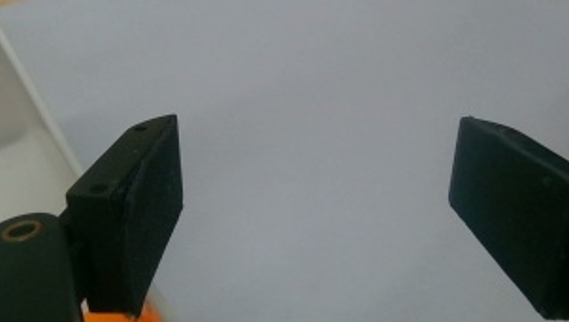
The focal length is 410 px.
<question>Hey, which is nearer the camera, the spot at 113,260 or the spot at 25,8?</question>
<answer>spot at 113,260</answer>
<question>Of the spot at 385,204 and the spot at 283,27, which lies nearer to the camera?</question>
<answer>spot at 385,204</answer>
<question>Does the gap between the lens and the spot at 159,8 exceed 20 in? True or false?</question>
<answer>False</answer>
<question>which is deeper the spot at 534,268 or the spot at 291,262</question>
<answer>spot at 291,262</answer>
<question>Distance between the spot at 25,8 and the spot at 283,27 please
Measure in inches. No need to be exact.</question>
<answer>7</answer>
